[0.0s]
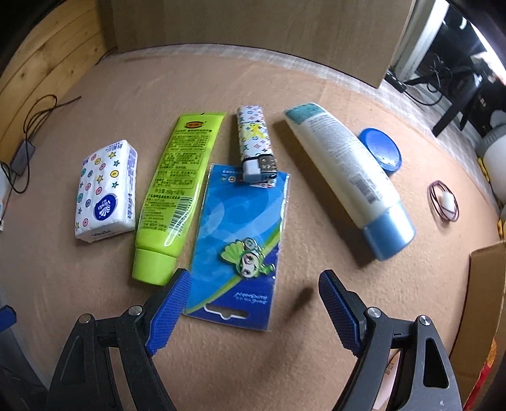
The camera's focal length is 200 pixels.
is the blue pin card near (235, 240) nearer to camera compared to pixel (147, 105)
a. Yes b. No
a.
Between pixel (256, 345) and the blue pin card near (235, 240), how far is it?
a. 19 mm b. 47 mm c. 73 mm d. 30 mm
c.
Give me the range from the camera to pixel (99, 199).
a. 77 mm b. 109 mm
b.
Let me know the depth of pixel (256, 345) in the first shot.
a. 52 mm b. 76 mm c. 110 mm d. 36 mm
c.
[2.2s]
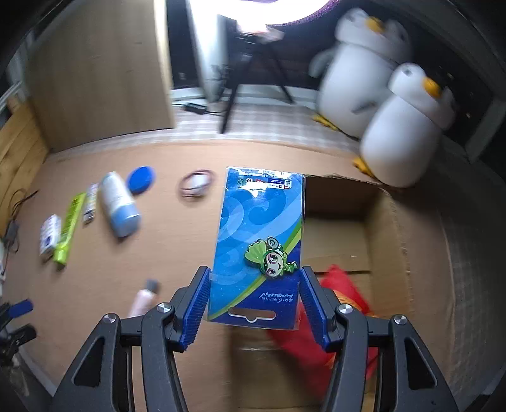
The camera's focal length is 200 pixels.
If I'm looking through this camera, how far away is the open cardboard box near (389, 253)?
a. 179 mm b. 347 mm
a.
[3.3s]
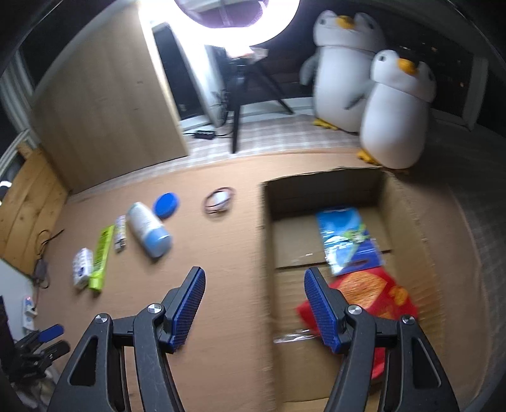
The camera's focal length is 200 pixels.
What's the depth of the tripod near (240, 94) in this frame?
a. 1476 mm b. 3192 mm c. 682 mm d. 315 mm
d.
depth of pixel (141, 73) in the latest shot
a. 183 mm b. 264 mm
b.
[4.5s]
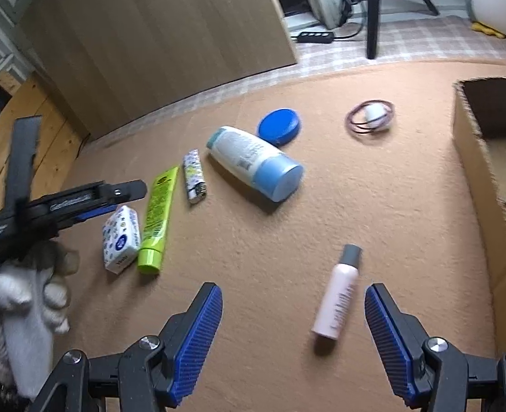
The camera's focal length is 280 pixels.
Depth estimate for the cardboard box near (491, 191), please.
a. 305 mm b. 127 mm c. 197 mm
b.
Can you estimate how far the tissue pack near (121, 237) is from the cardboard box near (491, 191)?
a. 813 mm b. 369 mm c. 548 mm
b.
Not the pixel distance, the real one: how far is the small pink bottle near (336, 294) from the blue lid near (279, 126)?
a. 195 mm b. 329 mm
a.
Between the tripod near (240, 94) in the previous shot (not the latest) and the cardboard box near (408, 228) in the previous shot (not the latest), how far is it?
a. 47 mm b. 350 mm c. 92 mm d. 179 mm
b.
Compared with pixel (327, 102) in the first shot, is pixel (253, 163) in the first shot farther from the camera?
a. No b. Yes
a.
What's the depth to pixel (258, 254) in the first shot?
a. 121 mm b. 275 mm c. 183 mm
a.
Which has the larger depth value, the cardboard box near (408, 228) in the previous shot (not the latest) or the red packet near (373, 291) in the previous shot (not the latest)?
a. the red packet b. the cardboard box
b.
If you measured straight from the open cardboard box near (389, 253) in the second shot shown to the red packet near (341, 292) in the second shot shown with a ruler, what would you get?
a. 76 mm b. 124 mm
a.
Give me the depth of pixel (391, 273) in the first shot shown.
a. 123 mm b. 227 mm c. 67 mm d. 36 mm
a.
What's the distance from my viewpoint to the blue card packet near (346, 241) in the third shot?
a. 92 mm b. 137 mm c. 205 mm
c.
